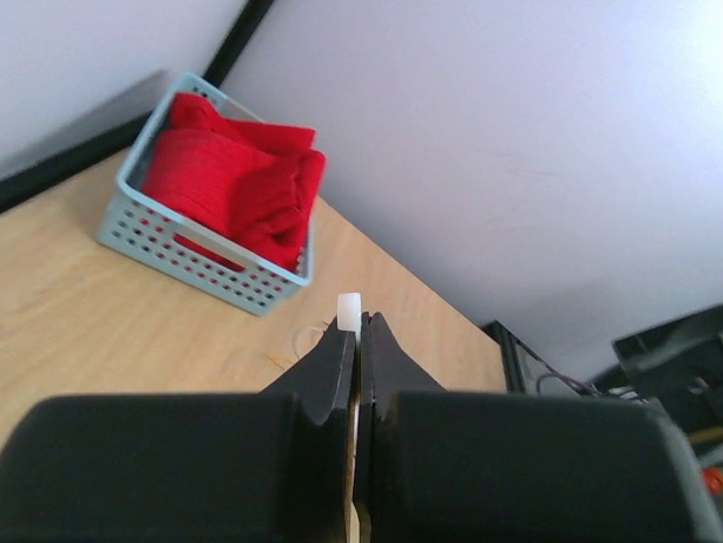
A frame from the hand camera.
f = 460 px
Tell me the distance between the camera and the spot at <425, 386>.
about 83 millimeters
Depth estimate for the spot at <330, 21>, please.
about 732 millimeters
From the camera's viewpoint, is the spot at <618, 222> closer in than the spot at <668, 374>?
no
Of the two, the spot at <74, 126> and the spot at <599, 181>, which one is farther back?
the spot at <599, 181>
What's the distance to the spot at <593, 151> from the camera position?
about 791 millimeters
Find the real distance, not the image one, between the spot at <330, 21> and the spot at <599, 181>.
about 534 millimeters
